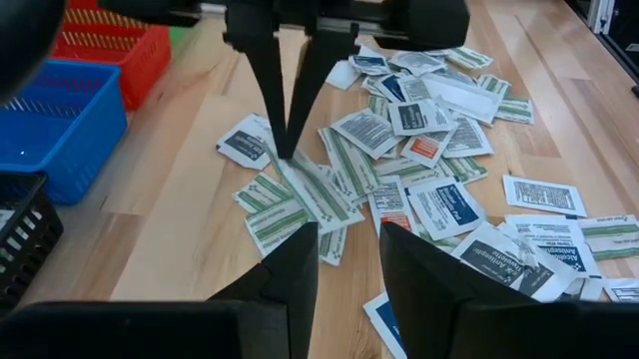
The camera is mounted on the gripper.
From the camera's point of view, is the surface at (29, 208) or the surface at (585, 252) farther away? The surface at (585, 252)
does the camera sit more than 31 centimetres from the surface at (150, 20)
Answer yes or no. No
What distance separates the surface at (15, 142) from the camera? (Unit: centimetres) About 27.8 centimetres
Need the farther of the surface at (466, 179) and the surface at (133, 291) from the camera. The surface at (466, 179)
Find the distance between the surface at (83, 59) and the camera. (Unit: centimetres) About 35.9 centimetres
